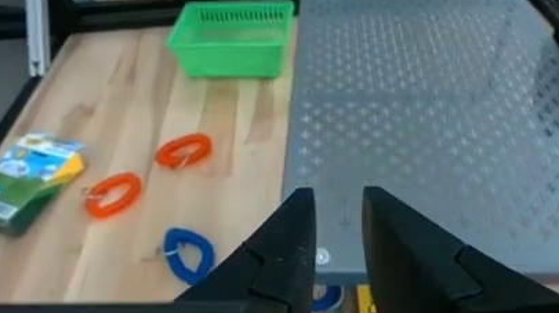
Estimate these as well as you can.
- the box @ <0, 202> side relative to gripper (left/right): left
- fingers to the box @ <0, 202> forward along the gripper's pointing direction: 27cm
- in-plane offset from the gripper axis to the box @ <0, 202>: left by 29cm; down by 15cm
